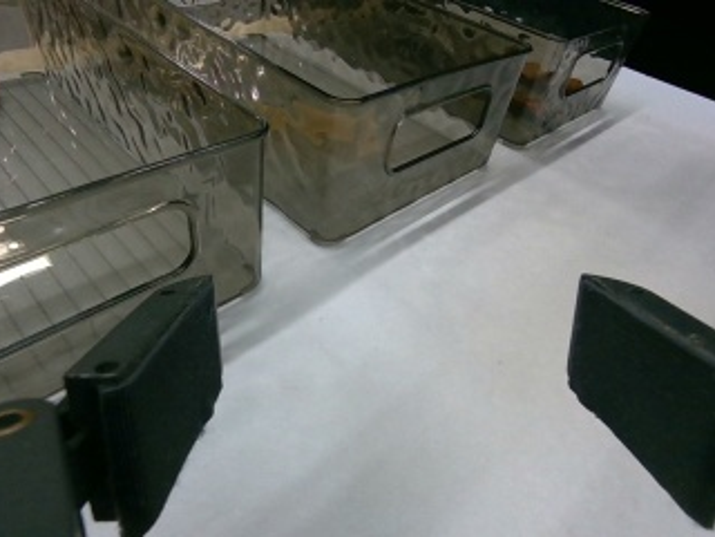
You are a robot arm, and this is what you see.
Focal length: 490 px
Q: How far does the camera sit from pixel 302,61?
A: 0.411 metres, roughly.
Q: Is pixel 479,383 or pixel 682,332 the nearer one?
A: Looks like pixel 682,332.
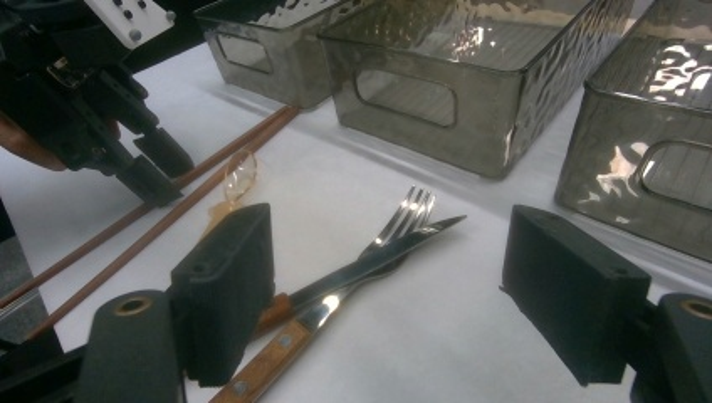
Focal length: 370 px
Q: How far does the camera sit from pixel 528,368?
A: 0.158 metres, roughly.
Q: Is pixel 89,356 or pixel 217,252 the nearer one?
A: Looks like pixel 89,356.
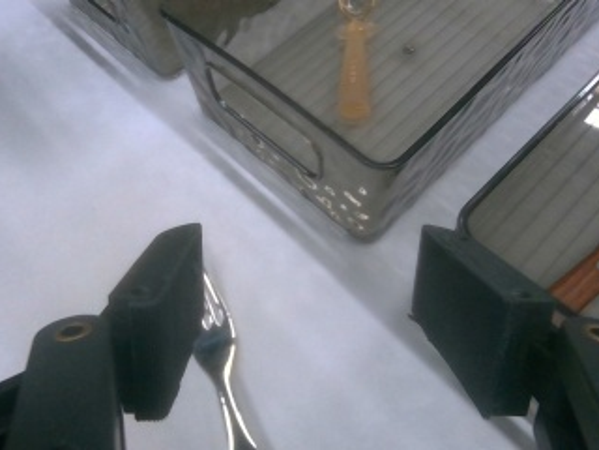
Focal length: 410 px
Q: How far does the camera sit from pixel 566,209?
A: 0.225 metres, roughly.
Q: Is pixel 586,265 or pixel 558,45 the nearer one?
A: Looks like pixel 586,265.
